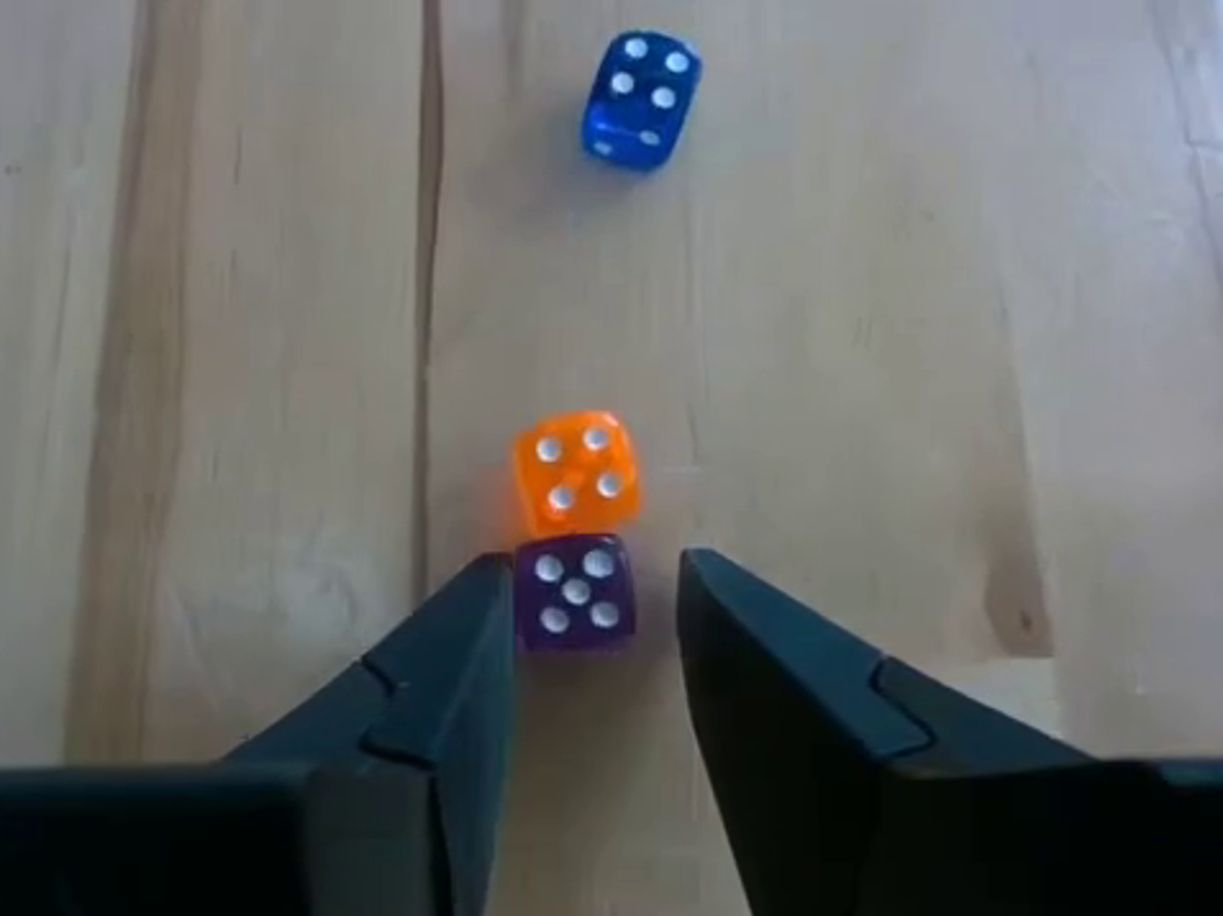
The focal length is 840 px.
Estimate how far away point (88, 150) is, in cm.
12.1
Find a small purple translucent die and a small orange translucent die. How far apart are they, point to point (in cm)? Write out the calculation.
Small purple translucent die: at (575, 591), depth ≈ 10.2 cm
Small orange translucent die: at (580, 475), depth ≈ 10.2 cm
Offset across the image ≈ 1.4 cm
Depth offset = 10.2 - 10.2 = 0.0 cm
Total distance = √(offset across the image² + depth offset²) = √(1.4² + 0.0²) = 1.4 cm
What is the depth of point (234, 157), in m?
0.122
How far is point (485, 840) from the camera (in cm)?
8.6
